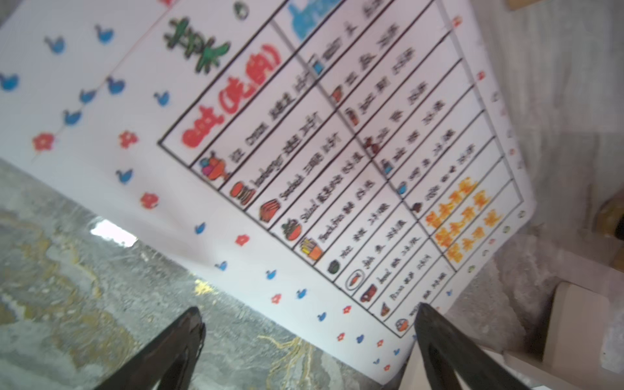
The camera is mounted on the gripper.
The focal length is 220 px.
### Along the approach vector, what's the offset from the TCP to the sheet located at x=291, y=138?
2.0in ahead.

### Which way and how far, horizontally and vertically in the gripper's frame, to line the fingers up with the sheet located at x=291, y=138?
The gripper should go 0.4in left and 2.3in up.

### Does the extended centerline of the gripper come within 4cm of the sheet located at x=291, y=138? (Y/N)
N

